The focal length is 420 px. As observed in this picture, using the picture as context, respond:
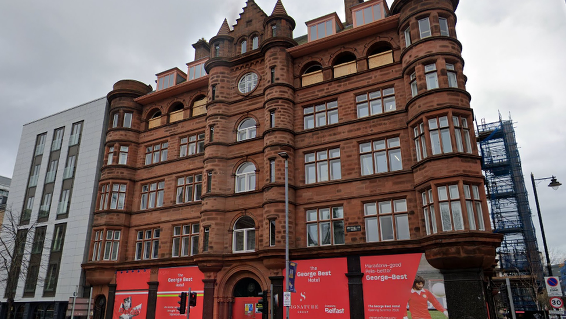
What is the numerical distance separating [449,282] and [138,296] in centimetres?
2092

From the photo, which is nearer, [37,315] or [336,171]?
[336,171]

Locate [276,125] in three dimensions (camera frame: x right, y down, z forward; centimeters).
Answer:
(-43, -221, 2738)

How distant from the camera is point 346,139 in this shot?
84.5ft

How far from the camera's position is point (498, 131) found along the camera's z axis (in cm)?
4984

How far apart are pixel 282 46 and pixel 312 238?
1338cm

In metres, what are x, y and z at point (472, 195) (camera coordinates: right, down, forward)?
(9.23, 1.75, 20.66)

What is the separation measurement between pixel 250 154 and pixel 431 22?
13.7 meters

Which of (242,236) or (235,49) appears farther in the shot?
(235,49)

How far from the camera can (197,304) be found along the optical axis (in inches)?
1069

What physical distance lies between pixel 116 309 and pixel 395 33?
26786mm

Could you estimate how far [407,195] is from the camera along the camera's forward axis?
903 inches

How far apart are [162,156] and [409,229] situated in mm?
20545

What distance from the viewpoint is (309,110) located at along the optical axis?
28156mm

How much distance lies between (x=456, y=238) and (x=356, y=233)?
5.52 meters

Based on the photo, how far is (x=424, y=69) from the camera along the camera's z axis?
76.9 feet

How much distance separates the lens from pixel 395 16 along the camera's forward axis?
25.7m

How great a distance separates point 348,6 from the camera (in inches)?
1302

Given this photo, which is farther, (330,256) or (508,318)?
(508,318)

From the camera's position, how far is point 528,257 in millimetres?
42906

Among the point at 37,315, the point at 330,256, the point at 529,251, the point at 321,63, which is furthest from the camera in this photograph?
the point at 529,251

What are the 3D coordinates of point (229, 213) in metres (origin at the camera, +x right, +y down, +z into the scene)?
(-3.53, 3.55, 27.92)

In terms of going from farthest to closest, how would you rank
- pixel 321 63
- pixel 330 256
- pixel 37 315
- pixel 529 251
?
pixel 529 251 > pixel 37 315 > pixel 321 63 > pixel 330 256
